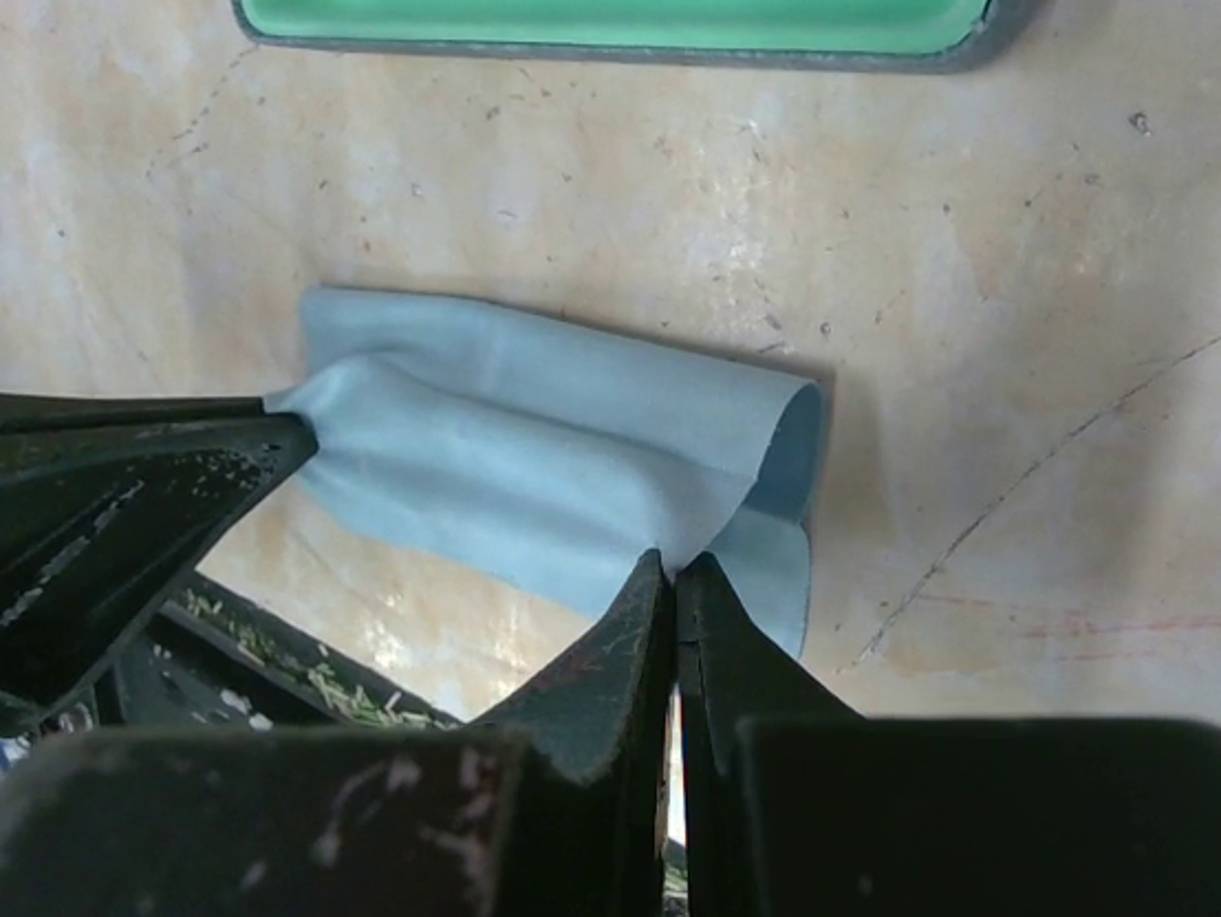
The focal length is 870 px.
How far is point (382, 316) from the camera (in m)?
0.196
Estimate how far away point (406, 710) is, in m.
0.266
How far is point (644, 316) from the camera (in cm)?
16.3
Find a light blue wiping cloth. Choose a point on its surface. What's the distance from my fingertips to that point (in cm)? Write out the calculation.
Where the fingertips would meet: at (683, 565), depth ~ 14.9 cm
Light blue wiping cloth: at (536, 450), depth ~ 16.6 cm
Forward = object depth - fingertip depth = 16.6 - 14.9 = 1.7 cm
Right of the fingertips ~ -2.9 cm
Down from the fingertips ~ -2.0 cm
Total distance = sqrt(forward**2 + right**2 + down**2) = sqrt(1.7**2 + (-2.9)**2 + (-2.0)**2) = 3.9 cm
